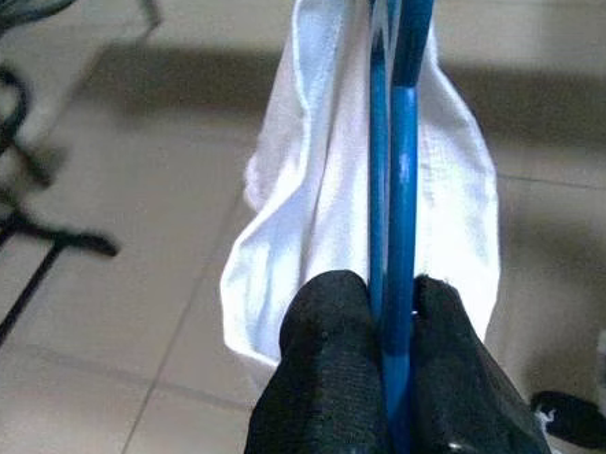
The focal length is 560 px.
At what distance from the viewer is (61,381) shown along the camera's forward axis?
0.93m

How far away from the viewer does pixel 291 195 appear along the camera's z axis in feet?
0.45

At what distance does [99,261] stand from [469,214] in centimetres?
99.3

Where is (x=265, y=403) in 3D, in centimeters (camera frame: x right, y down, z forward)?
(-0.5, 2.2, 6.8)

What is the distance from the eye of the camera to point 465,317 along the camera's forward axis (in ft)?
0.24

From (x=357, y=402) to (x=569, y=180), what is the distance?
1078mm

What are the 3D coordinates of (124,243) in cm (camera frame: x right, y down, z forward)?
(-33.8, 3.2, 106.1)

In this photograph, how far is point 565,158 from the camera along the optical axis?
104.2 cm

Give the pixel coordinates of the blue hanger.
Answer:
[395, 135]

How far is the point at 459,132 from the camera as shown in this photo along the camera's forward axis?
0.15 metres

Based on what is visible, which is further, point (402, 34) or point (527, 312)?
point (527, 312)

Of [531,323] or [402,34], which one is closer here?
[402,34]

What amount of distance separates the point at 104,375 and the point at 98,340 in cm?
6.6

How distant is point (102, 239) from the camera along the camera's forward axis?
104.8 centimetres

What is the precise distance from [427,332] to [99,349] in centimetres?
97.1

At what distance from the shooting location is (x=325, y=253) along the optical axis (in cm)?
11.6

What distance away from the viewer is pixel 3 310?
101.8 cm

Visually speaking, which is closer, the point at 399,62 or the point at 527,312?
the point at 399,62
